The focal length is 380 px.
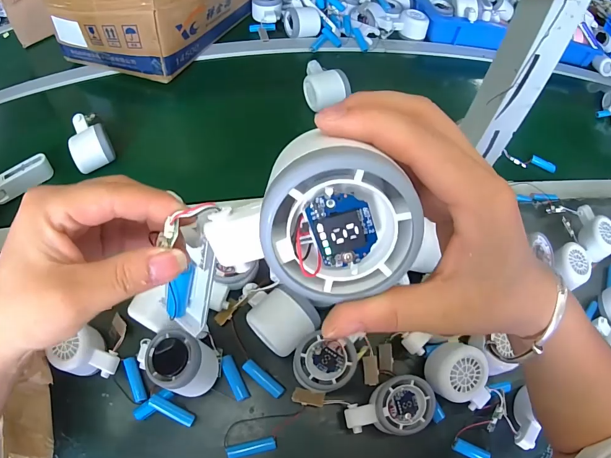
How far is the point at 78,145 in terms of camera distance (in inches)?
17.57

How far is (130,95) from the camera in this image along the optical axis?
64.0cm

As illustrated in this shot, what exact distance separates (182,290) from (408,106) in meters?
0.170

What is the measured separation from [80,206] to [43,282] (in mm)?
36

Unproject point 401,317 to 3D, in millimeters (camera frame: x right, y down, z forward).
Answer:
(38, 34, 142)

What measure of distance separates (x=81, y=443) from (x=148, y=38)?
1.832ft

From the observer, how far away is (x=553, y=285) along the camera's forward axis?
15.7 cm

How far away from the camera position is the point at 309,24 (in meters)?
0.628

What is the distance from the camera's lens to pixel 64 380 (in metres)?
0.348

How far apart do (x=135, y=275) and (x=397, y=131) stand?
0.118 meters

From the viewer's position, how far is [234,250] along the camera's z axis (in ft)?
0.527

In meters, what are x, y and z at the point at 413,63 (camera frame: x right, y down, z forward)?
(0.240, -0.359, 0.753)

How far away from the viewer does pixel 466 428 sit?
34.9 cm

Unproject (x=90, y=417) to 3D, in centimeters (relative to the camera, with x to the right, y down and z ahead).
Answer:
(-23.3, 20.8, 33.2)

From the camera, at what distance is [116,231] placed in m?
0.183

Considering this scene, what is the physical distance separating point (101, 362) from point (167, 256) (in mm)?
267

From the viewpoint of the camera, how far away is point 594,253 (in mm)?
438

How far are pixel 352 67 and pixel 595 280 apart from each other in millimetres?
588
